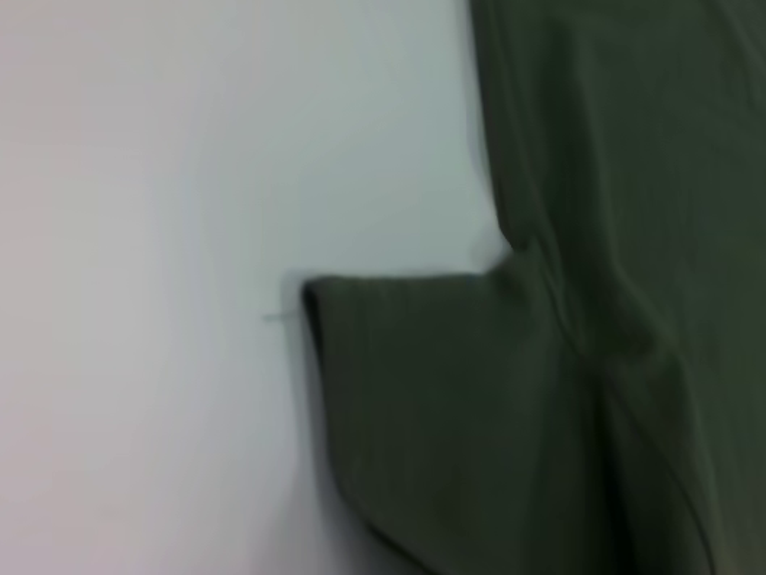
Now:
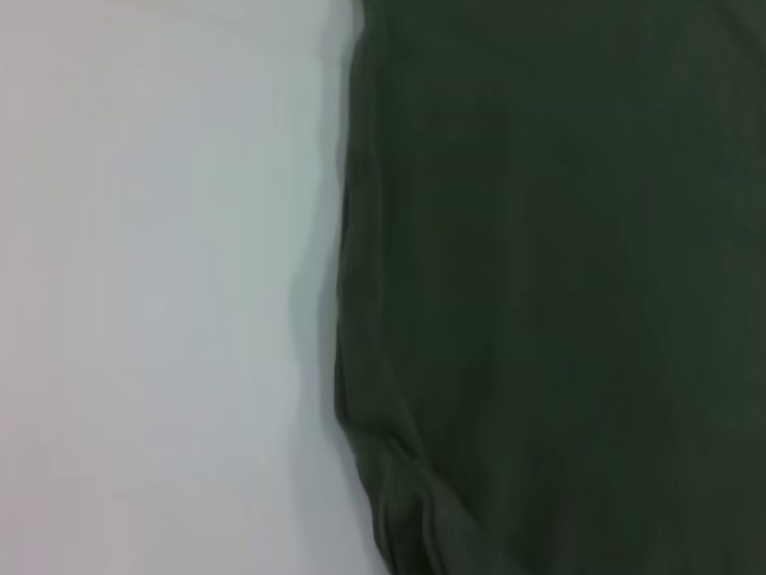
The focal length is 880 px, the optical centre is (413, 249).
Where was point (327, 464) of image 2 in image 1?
[478, 219]
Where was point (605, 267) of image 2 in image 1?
[634, 140]
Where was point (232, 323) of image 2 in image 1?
[413, 117]
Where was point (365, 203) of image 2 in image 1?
[484, 59]
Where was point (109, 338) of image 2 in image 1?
[344, 106]
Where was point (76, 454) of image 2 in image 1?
[336, 172]
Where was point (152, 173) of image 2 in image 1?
[353, 4]
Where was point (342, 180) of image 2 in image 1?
[467, 40]
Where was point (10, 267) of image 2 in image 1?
[281, 45]
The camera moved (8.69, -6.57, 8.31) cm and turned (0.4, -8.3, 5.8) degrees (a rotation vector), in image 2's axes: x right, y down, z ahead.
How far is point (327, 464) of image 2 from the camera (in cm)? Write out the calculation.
In image 1: (478, 219)
Lens distortion: small
Corrected for the turn = (478, 219) rotated by (-0.4, 8.3, -5.8) degrees = (605, 211)
Disparity in x = 605 - 327 = 278 px
Pixels from centre = 605 - 413 = 192 px
Depth = (focal length × move right - pixels from centre × move ahead) / disparity = (880 × 8.69 - 192 × 8.31) / 278 = (7647.2 - 1595.52) / 278 = 6051.68 / 278 = 21.8 cm
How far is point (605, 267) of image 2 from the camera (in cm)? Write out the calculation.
In image 1: (634, 140)
Lens distortion: small
Corrected for the turn = (634, 140) rotated by (-0.4, 8.3, -5.8) degrees = (762, 112)
Disparity in x = 762 - 605 = 157 px
Pixels from centre = 762 - 413 = 349 px
Depth = (focal length × move right - pixels from centre × move ahead) / disparity = (880 × 8.69 - 349 × 8.31) / 157 = (7647.2 - 2900.19) / 157 = 4747.01 / 157 = 30.2 cm
